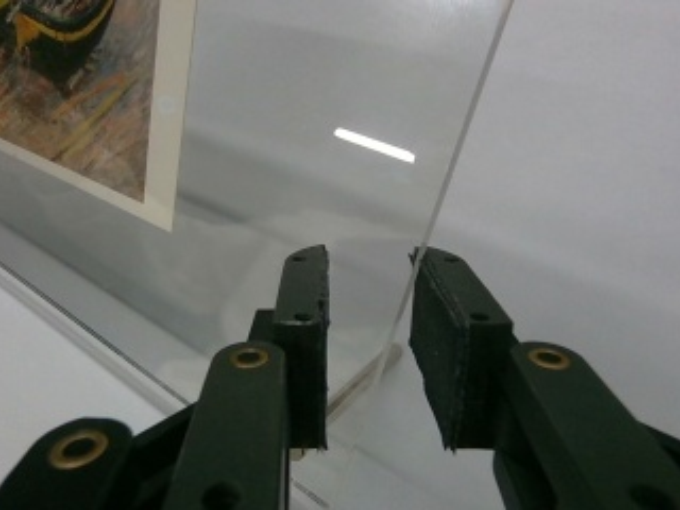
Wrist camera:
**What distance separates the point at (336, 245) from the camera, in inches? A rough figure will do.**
approximately 8 inches

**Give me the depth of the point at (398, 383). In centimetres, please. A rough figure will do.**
approximately 17 centimetres

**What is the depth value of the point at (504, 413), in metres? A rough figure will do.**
approximately 0.07 metres

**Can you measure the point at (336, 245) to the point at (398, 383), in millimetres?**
approximately 68 millimetres

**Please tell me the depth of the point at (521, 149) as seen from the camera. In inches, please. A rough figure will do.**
approximately 9 inches

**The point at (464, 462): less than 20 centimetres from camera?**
yes

